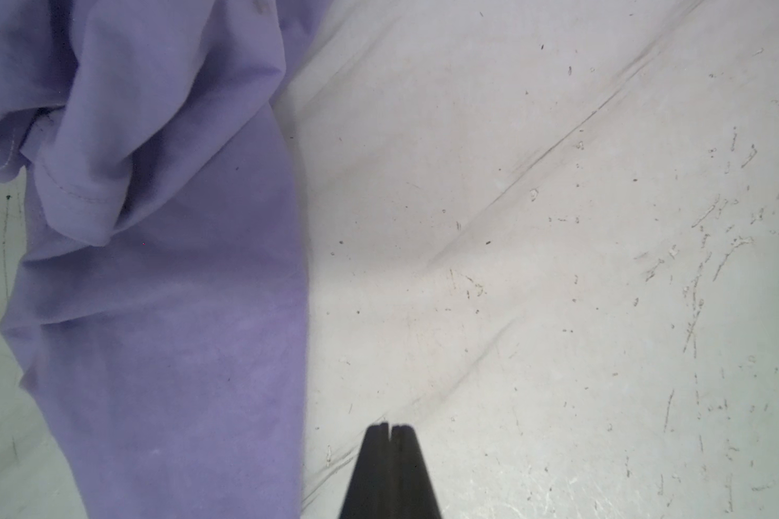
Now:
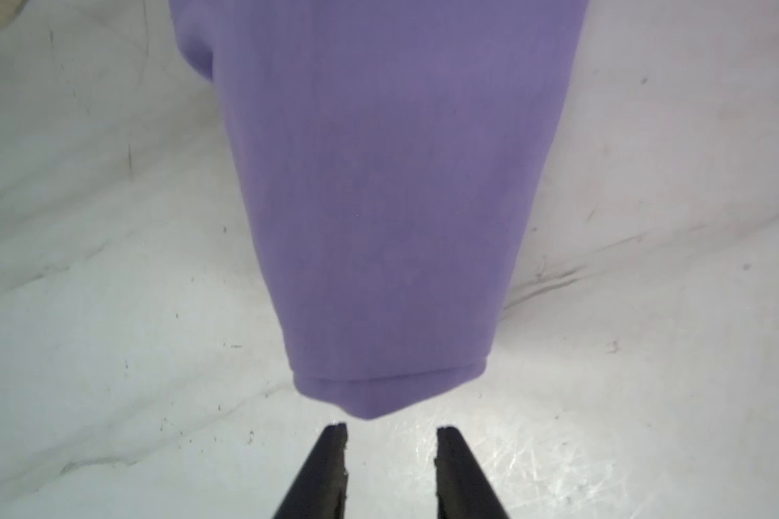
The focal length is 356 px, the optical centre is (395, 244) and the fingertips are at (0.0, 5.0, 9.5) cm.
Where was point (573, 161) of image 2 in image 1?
[329, 373]
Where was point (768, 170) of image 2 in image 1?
[445, 353]
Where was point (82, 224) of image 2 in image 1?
out of view
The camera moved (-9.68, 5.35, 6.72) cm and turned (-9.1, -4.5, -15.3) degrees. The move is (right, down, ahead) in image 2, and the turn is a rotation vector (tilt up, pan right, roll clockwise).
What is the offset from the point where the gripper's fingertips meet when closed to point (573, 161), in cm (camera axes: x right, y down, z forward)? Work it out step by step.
In image 1: (329, 373)
Lens distortion: small
Corrected for the turn = (329, 373) rotated by (9.1, 4.5, 15.3) degrees = (337, 294)
Parallax in x = 337 − 573 = -236 px
Pixels from centre = 337 − 395 = -58 px
Depth = (focal length × move right − pixels from centre × move ahead) ÷ parallax = (356 × (-9.68) − (-58) × 6.72) ÷ (-236) = (-3446.08 − (-389.76)) ÷ (-236) = -3056.32 ÷ (-236) = 13.0 cm
Right of the camera ≈ 6.5 cm
Down from the camera ≈ -2.8 cm
Offset = (right, down, depth) − fingertips = (6.5, -2.8, 13.0) − (0.0, 5.0, 9.5) = (6.5, -7.8, 3.5) cm
Between the fingers? no
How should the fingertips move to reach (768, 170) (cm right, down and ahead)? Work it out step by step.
In image 1: (445, 353)
Lens distortion: small
Corrected for the turn = (445, 353) rotated by (9.1, 4.5, 15.3) degrees = (449, 308)
Parallax in x = 449 − 768 = -319 px
Pixels from centre = 449 − 395 = 54 px
Depth = (focal length × move right − pixels from centre × move ahead) ÷ parallax = (356 × (-9.68) − 54 × 6.72) ÷ (-319) = (-3446.08 − 362.88) ÷ (-319) = -3808.96 ÷ (-319) = 11.9 cm
Right of the camera ≈ 12.5 cm
Down from the camera ≈ -2.3 cm
Offset = (right, down, depth) − fingertips = (12.5, -2.3, 11.9) − (0.0, 5.0, 9.5) = (12.5, -7.3, 2.4) cm
Between the fingers? no
